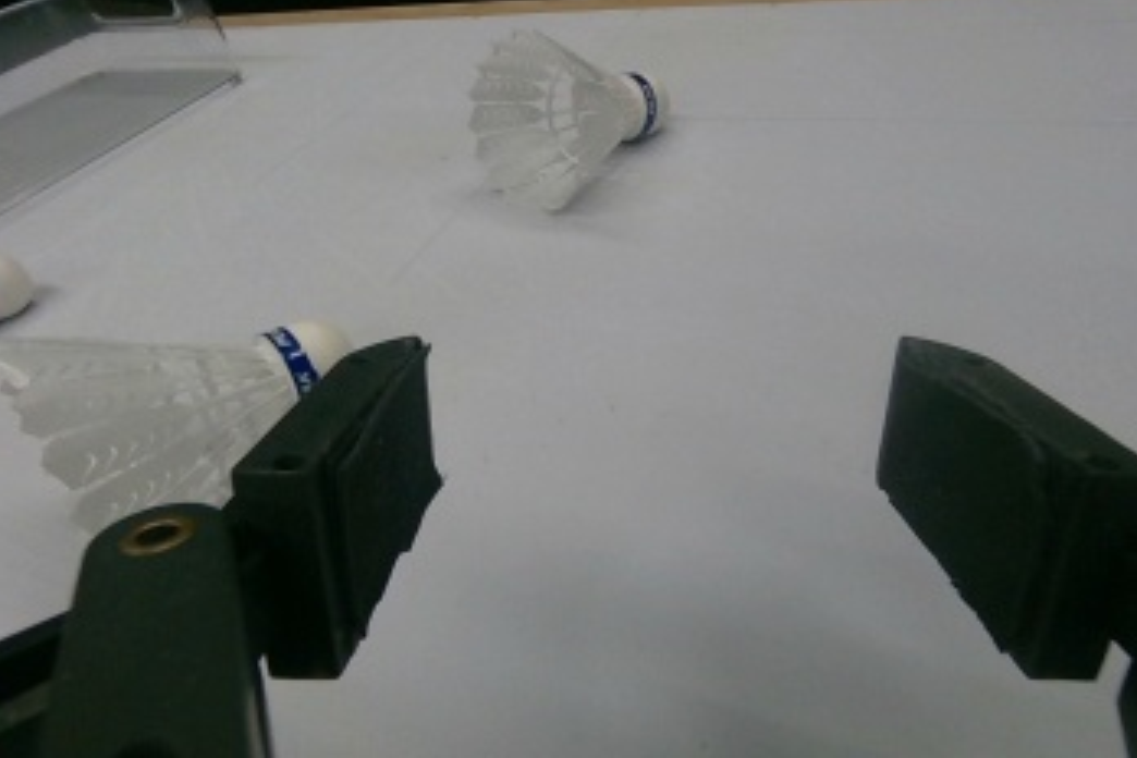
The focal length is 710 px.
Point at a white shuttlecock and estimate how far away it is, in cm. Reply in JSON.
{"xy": [560, 112], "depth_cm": 26.8}
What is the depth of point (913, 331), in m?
0.192
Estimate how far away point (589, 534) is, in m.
0.159
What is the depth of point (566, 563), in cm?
15.5
